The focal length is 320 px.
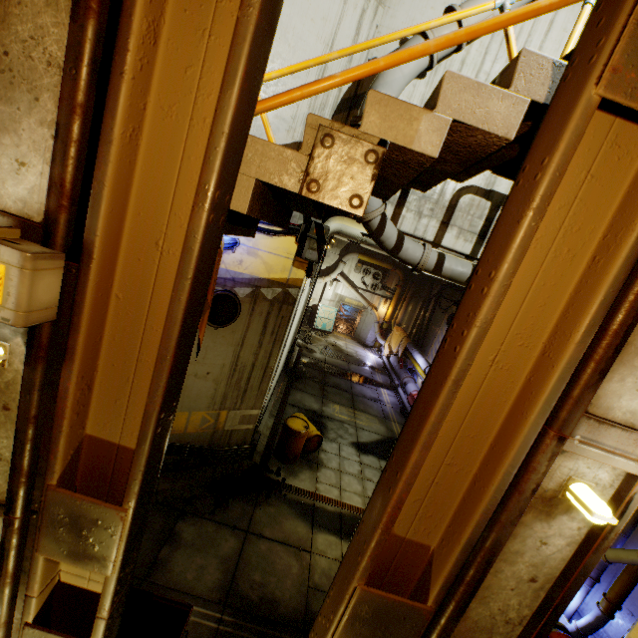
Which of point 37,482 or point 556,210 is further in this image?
point 37,482

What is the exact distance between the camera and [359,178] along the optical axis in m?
2.04

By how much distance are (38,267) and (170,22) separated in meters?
1.18

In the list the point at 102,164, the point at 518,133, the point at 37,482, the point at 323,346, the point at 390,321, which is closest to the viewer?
the point at 102,164

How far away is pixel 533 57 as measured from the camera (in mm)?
1889

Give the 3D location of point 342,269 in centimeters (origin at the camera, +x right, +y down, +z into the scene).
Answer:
(180, -379, 2447)

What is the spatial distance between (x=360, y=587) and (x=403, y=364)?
62.5ft

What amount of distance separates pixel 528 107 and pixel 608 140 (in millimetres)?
859

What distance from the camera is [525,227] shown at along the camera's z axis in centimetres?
131

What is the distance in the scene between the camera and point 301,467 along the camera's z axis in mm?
9695

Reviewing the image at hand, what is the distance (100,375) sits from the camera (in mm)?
1731

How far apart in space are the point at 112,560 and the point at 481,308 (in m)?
2.36

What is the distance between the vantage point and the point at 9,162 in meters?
1.42

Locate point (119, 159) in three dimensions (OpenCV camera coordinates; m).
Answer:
(-0.85, -0.68, 1.36)

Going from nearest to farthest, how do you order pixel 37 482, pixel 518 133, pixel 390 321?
pixel 37 482 < pixel 518 133 < pixel 390 321

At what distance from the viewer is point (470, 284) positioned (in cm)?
158

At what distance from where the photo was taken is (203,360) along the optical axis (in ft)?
22.4

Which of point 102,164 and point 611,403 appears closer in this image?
point 102,164

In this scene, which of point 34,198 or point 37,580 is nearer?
point 34,198

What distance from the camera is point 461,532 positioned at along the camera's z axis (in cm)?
169

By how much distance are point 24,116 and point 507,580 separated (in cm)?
334

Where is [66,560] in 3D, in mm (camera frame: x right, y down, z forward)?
(-1419, 1357, 1791)

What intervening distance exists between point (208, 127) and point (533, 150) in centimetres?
145
